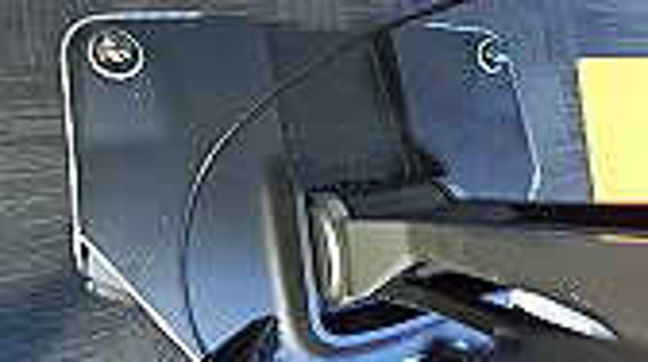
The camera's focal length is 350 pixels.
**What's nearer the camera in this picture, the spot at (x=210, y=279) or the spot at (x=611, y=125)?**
the spot at (x=210, y=279)

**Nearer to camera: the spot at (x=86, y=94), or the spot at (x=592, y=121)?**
the spot at (x=86, y=94)

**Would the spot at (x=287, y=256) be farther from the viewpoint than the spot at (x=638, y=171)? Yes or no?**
no

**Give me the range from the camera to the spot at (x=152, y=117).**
approximately 38.4 cm

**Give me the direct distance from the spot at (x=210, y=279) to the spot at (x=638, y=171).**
approximately 110.2 cm

